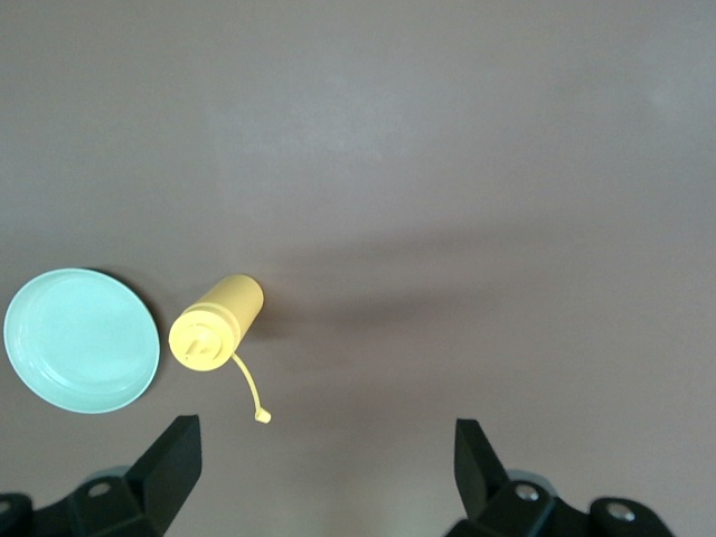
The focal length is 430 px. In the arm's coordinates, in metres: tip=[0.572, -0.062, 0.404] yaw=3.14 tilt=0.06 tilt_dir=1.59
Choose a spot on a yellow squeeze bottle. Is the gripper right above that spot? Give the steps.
Yellow squeeze bottle: at (207, 332)
Spot straight below the gripper: (348, 261)
Offset right in the image ≈ -0.131 m
Offset up in the image ≈ -0.040 m
Image right, in the arm's axes = (cos(yaw), sin(yaw)) = (cos(3.14), sin(3.14)) = (-1.000, 0.002)
Image up, in the arm's axes = (-sin(yaw), cos(yaw)) = (-0.002, -1.000)
Move = offset right × image right + offset up × image up = -0.131 × (-1.000, 0.002) + (-0.040) × (-0.002, -1.000) = (0.131, 0.040) m
Target = tip + move = (0.572, -0.062) + (0.131, 0.040) = (0.703, -0.022) m
Length of the move = √(0.131² + 0.040²) = 0.137 m
Lined up (within 0.02 m)? 0.137 ≥ 0.02, so no
